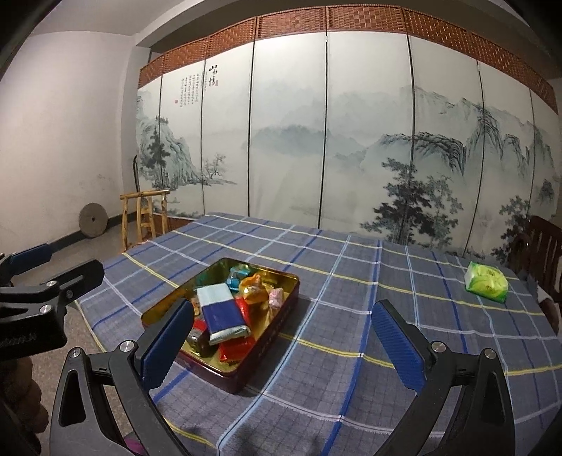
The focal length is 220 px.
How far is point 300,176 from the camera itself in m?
1.258

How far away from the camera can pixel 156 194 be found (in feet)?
4.357

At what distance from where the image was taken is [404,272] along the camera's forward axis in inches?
19.76

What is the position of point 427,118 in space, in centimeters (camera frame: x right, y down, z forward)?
(77.6, -63.7, 82.5)

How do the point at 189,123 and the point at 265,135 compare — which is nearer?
the point at 265,135

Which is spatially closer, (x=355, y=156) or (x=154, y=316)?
(x=154, y=316)

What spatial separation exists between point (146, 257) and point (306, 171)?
3.235 feet

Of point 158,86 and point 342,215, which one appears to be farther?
point 158,86

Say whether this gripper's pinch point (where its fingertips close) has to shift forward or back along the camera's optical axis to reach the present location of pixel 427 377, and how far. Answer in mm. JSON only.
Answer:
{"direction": "back", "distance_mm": 80}

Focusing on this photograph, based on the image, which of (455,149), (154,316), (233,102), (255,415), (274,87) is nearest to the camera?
(255,415)

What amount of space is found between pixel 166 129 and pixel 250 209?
44.44 inches

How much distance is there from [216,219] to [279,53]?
1.137 metres

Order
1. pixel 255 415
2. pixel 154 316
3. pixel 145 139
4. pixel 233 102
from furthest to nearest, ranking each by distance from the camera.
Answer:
pixel 145 139
pixel 233 102
pixel 154 316
pixel 255 415

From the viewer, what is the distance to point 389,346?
84mm

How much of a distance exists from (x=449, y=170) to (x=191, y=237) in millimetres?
1292

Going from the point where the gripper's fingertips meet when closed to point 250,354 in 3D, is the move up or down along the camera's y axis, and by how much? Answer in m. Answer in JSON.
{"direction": "down", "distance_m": 0.102}

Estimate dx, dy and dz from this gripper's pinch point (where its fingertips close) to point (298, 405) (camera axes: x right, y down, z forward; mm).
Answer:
(18, 167, 75)

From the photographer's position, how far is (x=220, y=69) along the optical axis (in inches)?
47.43

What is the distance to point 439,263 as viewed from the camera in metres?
0.543

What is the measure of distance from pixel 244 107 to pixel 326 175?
0.719 m

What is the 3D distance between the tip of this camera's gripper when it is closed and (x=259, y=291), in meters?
0.239

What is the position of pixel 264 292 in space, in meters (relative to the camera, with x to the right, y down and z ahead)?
(-0.031, 0.095, 0.368)

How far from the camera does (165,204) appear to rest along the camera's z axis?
133.9cm

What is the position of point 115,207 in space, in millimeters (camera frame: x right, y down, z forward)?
(-2465, -446, 2484)

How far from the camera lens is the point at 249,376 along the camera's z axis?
0.780ft

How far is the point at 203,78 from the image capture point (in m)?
1.288

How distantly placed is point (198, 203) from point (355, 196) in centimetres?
125.6
